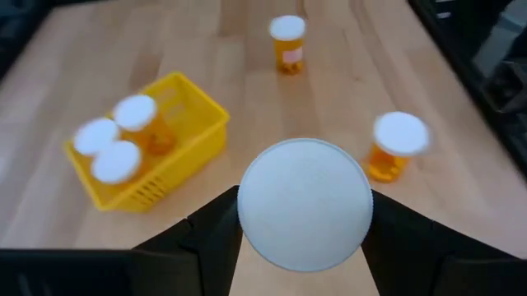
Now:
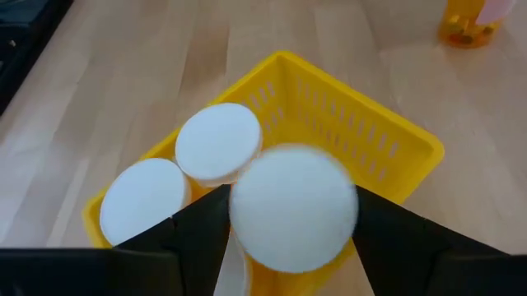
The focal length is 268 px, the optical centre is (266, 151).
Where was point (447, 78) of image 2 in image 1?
[274, 90]
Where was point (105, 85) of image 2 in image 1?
[72, 86]
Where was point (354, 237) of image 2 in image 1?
on the gripper
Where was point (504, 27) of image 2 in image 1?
[308, 65]
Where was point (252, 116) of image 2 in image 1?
[152, 102]
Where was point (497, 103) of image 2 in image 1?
[291, 103]
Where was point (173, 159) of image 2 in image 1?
[114, 123]
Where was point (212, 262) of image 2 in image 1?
on the gripper
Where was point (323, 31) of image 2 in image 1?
[219, 59]
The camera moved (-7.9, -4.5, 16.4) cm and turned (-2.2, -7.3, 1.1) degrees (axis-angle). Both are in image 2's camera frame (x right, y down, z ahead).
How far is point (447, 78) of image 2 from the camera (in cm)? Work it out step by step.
Match in image 1: (274, 90)
Lens distortion: small
Without the rotation = (274, 90) rotated by (2.2, 7.3, -1.1) degrees = (307, 78)
Parallax in x = 307 - 447 = -140 px
Pixels from centre = 307 - 266 = 41 px
Depth = (focal length · move right - pixels from centre · move ahead) / parallax = (268 · (-7.9) - 41 · 16.4) / (-140) = (-2117.2 - 672.4) / (-140) = -2789.6 / (-140) = 19.9 cm
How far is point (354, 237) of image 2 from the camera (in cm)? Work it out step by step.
Match in image 1: it moves with the camera, so can't triangulate
Estimated depth ≈ 10.0 cm
